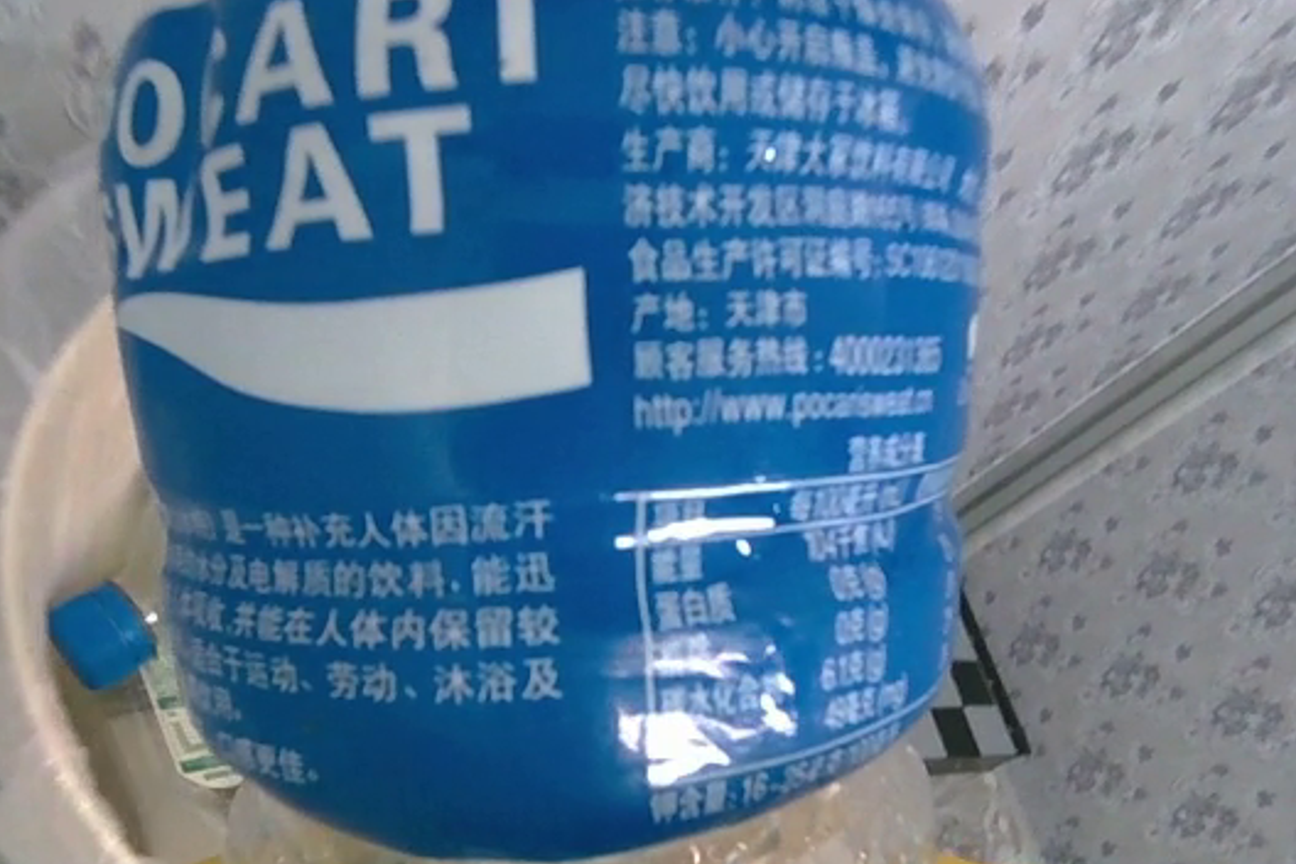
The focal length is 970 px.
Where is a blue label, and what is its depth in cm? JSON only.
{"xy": [551, 273], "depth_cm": 5.4}
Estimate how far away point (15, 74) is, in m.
0.357
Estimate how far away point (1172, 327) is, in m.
0.712
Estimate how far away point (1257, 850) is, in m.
0.683
